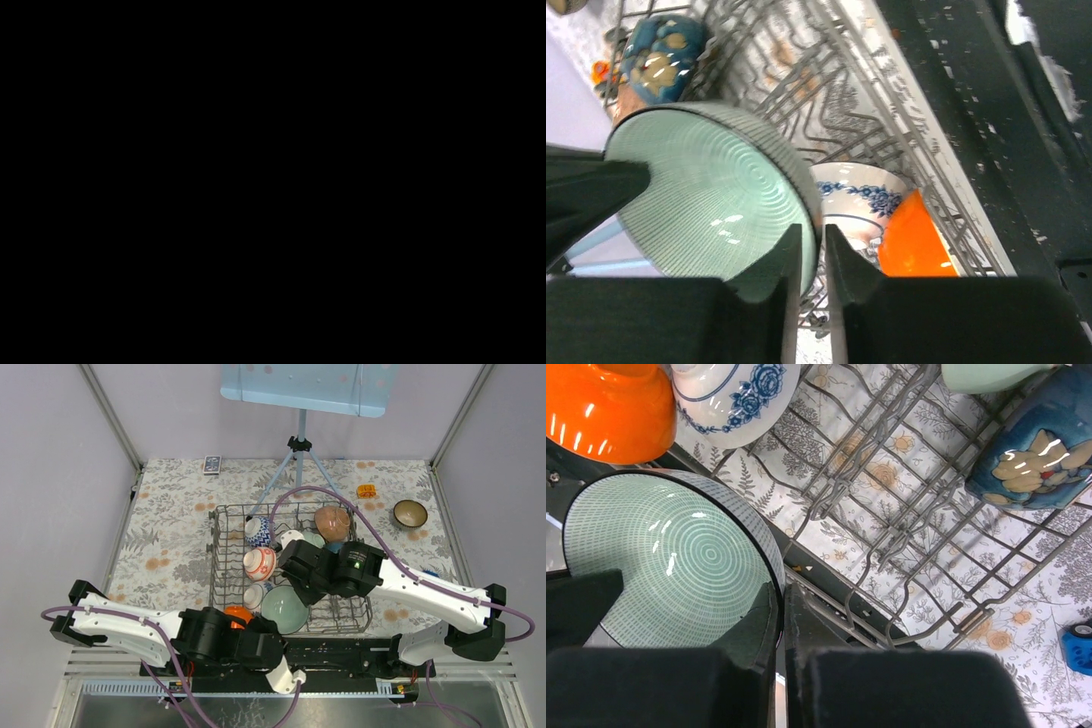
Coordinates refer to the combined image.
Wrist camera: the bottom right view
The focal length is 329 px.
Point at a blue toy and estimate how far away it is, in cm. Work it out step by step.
Pixel: (1085, 646)
Edge pixels: (1080, 622), (1080, 673)
Apparent size = 673 - 622 = 51 px
Real size ≈ 6.2 cm
Depth = focal length × real size / apparent size = 329 × 6.2 / 51 = 40.0 cm
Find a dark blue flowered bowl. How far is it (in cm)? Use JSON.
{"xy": [1038, 450], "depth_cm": 22.7}
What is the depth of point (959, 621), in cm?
39.9
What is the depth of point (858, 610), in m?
0.40
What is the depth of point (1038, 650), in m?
0.41
